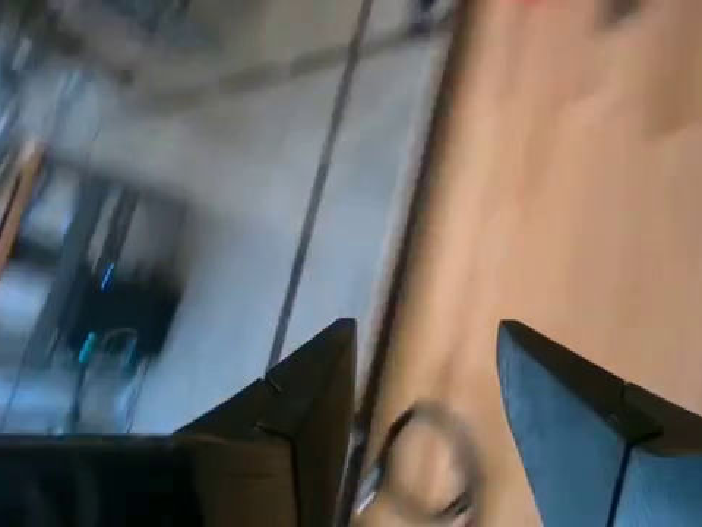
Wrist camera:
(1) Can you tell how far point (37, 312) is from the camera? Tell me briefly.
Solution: The distance between the lens and point (37, 312) is 2.643 meters.
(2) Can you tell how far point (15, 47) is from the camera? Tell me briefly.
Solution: The distance between the lens and point (15, 47) is 3.332 meters.
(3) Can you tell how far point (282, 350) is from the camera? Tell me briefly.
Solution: The distance between the lens and point (282, 350) is 2.088 meters.
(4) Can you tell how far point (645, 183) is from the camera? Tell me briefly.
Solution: The distance between the lens and point (645, 183) is 0.421 meters.
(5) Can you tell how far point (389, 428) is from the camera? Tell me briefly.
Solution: The distance between the lens and point (389, 428) is 0.550 meters.
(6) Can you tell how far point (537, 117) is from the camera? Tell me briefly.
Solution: The distance between the lens and point (537, 117) is 0.520 meters.
